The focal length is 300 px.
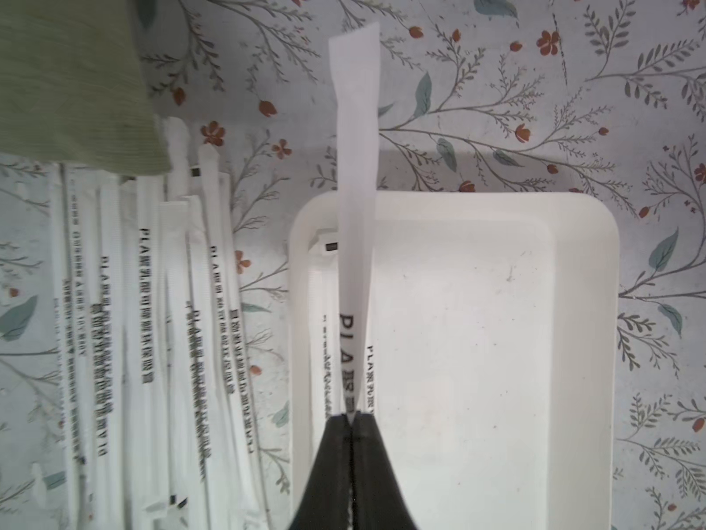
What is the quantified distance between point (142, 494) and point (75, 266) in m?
0.140

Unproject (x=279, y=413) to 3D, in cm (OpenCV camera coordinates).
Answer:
(-4.9, 9.4, 20.3)

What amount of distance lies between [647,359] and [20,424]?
1.383 feet

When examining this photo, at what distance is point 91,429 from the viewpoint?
0.192 metres

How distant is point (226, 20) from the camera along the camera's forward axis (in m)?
0.188

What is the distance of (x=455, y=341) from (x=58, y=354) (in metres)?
0.256

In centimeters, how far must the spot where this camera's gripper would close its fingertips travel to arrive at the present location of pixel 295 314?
10.4

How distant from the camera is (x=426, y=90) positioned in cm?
19.4

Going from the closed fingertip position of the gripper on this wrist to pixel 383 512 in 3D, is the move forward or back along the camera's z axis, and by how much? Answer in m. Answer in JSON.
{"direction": "back", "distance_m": 0.043}

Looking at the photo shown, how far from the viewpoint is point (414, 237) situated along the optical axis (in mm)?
194

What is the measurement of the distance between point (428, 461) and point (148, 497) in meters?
0.177

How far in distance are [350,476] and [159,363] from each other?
16.8 centimetres

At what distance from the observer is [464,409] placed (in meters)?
0.198

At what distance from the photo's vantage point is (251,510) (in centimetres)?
19.6

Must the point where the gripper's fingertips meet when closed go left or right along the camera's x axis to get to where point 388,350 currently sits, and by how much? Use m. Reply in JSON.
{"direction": "right", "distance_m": 0.021}

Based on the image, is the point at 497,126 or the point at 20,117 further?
the point at 497,126

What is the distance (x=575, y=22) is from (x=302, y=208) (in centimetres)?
21.9

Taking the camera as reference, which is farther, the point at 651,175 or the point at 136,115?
the point at 651,175

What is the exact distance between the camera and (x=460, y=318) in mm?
196

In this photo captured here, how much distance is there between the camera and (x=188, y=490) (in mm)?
186

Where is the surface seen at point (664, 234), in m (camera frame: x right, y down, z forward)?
(0.219, -0.020, 0.203)

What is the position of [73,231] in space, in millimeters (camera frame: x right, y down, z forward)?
(-176, -20, 189)

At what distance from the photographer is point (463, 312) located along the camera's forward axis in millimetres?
196

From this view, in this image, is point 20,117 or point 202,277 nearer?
point 20,117

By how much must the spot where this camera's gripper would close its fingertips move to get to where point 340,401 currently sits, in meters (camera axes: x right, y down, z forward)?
(-0.010, 0.032, 0.095)
